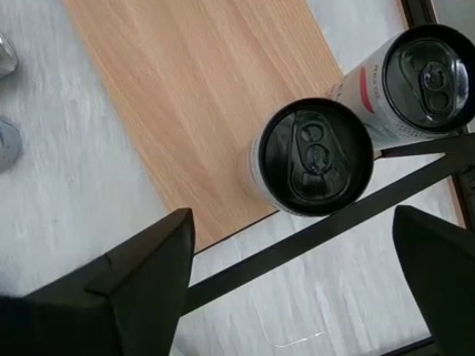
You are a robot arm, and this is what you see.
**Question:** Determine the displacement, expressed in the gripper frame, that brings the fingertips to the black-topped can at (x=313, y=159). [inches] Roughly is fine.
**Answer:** 1 inch to the right, then 0 inches up, then 2 inches forward

